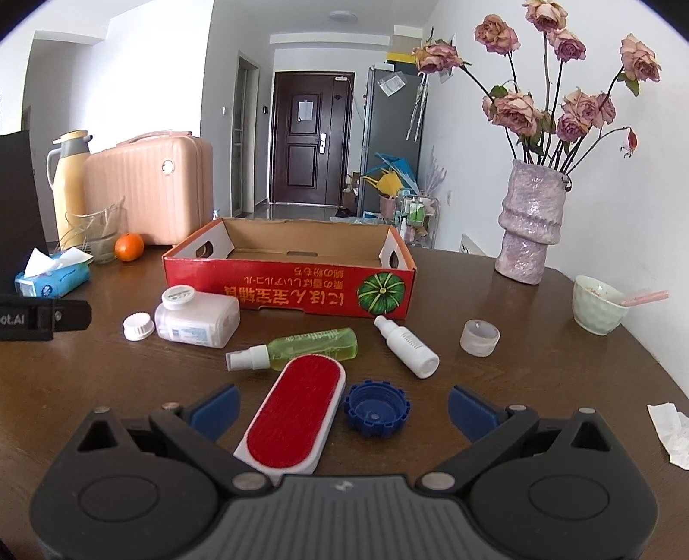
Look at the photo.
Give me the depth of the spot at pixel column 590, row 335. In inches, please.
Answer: Approx. 16.1 in
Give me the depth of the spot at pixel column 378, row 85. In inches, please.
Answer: Approx. 104.7 in
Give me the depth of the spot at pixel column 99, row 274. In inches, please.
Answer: Approx. 19.1 in
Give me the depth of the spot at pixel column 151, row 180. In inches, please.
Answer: Approx. 21.6 in
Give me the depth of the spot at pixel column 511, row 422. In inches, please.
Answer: Approx. 2.9 in
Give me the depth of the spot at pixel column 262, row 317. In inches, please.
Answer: Approx. 15.5 in
